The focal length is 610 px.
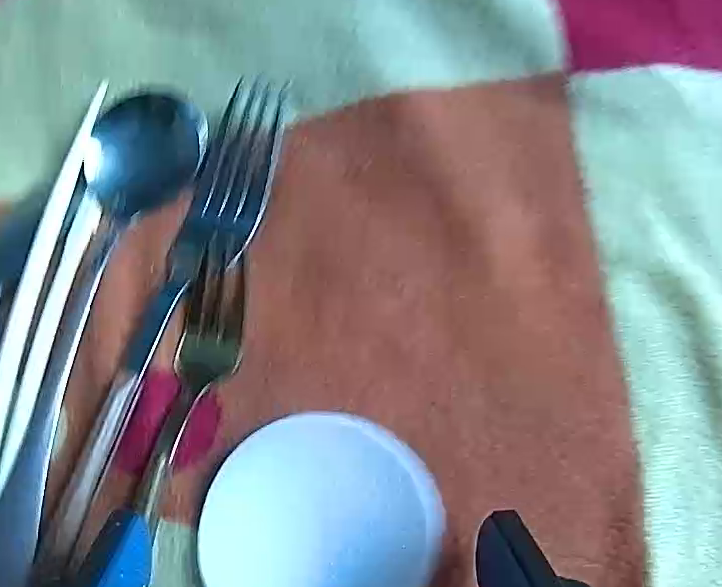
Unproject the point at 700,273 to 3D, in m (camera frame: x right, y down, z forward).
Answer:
(0.093, -0.008, 0.150)

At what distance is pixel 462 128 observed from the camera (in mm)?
173

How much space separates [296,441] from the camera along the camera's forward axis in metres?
0.137

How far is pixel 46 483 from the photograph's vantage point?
0.469 feet

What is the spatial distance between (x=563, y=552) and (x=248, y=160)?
13.6 cm

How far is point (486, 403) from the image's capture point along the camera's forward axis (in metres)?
0.142

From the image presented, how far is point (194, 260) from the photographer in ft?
0.553

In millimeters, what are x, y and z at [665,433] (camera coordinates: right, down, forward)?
(74, 31, 133)

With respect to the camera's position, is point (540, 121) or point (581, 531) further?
point (540, 121)

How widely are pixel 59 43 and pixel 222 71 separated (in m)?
0.065

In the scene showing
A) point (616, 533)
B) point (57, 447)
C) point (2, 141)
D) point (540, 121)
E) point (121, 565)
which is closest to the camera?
point (121, 565)

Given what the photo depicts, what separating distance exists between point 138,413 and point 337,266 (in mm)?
65

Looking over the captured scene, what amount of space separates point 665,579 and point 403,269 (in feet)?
0.332

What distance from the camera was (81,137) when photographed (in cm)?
17.8

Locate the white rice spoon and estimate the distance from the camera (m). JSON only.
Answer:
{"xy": [319, 537], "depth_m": 0.128}

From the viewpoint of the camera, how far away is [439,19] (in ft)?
0.580

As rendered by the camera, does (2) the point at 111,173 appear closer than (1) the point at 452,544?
No

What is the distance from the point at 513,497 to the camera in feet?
0.430
